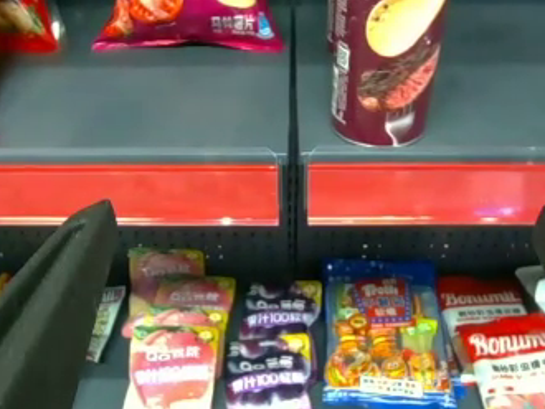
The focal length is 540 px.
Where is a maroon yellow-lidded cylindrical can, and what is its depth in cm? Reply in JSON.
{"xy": [388, 40], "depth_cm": 30.7}
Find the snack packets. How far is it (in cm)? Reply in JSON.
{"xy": [263, 378], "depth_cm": 67.4}
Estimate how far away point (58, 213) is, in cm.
35.4
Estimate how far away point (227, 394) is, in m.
0.66
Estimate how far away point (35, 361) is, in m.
0.08
